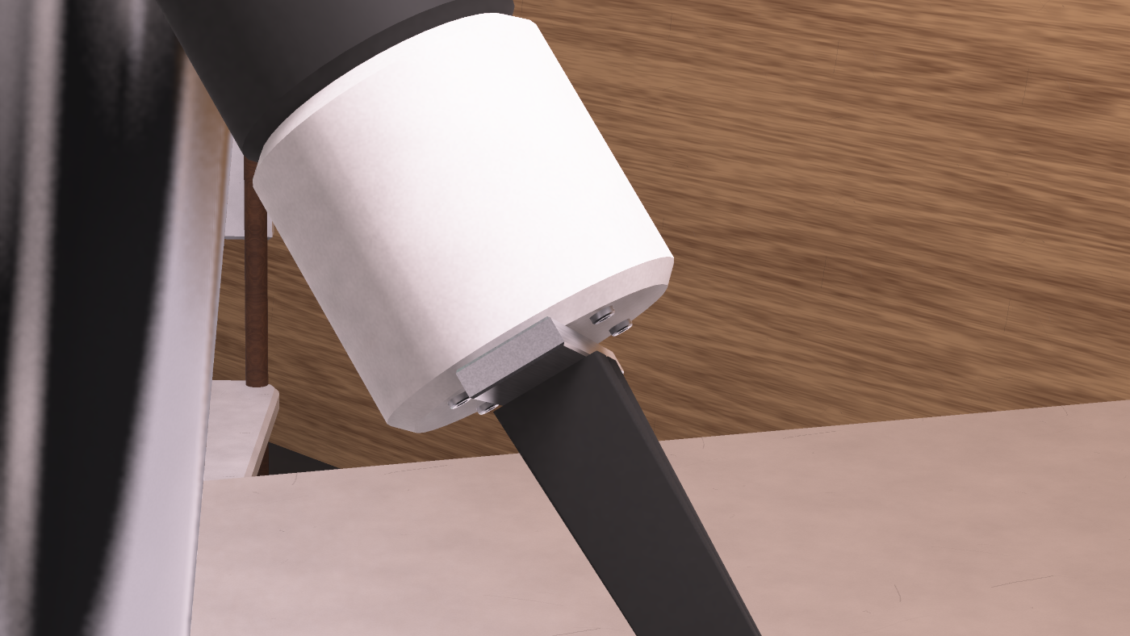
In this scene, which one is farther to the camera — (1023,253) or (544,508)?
(1023,253)

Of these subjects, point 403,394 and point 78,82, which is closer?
point 403,394

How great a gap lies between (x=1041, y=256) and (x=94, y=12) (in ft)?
8.17

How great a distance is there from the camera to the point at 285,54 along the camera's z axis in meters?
0.45

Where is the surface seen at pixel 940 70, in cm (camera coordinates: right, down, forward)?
(48.4, -31.9, 301.3)

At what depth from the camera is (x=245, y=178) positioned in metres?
2.83

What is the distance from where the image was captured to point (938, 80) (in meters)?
3.02

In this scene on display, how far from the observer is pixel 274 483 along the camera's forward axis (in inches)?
58.73

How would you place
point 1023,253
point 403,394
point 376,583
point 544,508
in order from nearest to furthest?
point 403,394, point 376,583, point 544,508, point 1023,253

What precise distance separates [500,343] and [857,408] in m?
2.80

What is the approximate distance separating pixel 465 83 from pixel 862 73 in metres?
2.71

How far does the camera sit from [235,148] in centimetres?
283.2

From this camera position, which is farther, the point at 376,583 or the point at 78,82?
the point at 376,583

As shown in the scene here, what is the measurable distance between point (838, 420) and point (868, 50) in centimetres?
51.6

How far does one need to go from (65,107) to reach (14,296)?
53 mm

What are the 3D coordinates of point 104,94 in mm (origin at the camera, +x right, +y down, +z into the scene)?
(-114, -55, 578)

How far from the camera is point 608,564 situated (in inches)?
17.68

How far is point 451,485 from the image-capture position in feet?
4.92

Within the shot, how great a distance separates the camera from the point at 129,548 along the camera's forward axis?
2.082ft

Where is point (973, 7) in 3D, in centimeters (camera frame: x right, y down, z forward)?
(51.7, -39.3, 296.3)

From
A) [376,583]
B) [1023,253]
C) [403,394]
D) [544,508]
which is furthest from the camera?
[1023,253]

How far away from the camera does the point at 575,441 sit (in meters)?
0.45

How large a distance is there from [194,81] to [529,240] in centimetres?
18.5
